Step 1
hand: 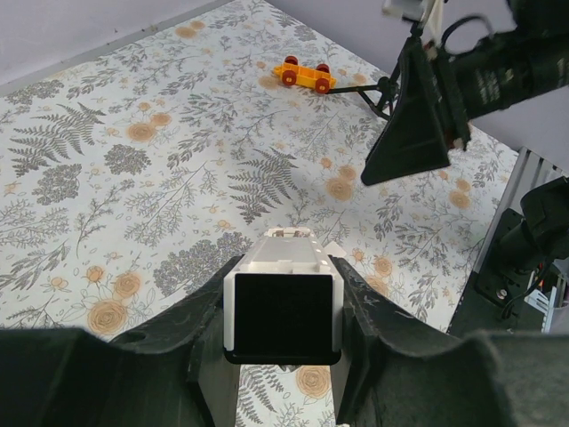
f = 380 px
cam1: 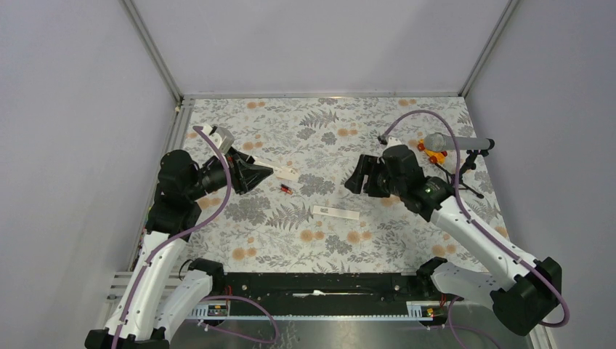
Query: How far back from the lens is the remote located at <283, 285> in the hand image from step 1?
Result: about 9.5 cm
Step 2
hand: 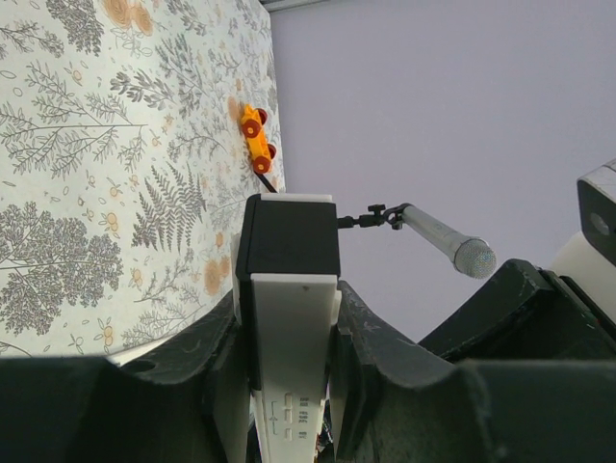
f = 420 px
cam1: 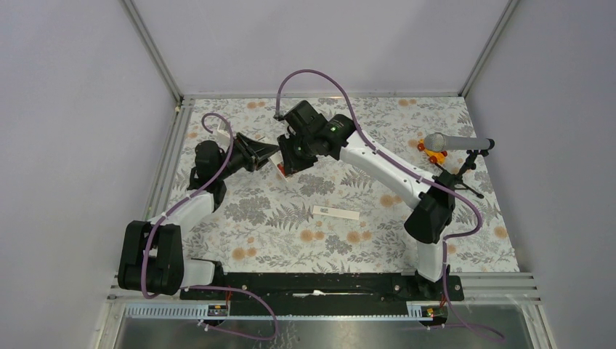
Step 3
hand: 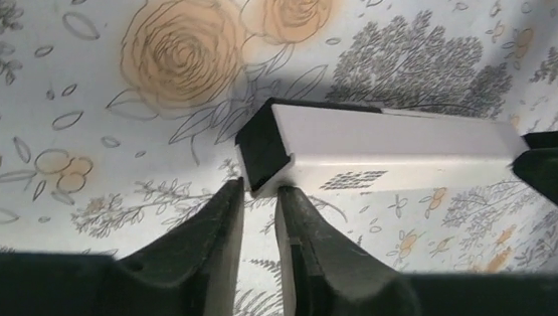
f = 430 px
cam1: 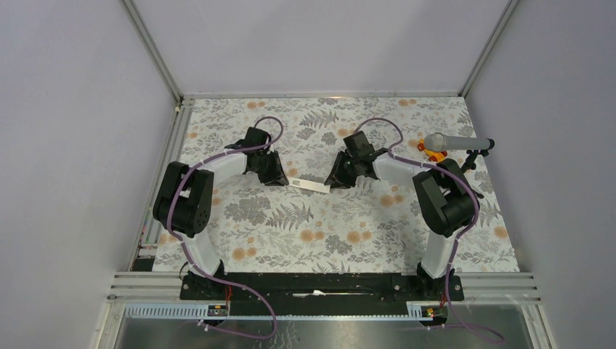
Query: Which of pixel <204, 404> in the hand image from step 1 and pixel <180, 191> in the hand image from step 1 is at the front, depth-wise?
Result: pixel <204, 404> in the hand image from step 1
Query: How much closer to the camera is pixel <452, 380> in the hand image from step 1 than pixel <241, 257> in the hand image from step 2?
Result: 5.1 cm
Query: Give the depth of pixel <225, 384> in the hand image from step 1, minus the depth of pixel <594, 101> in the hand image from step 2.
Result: -66.3 cm
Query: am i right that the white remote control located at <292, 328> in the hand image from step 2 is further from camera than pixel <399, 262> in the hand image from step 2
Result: no
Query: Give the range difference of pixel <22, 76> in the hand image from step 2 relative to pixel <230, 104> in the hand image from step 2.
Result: about -34.7 cm
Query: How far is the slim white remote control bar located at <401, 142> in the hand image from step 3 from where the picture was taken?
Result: about 15.9 cm
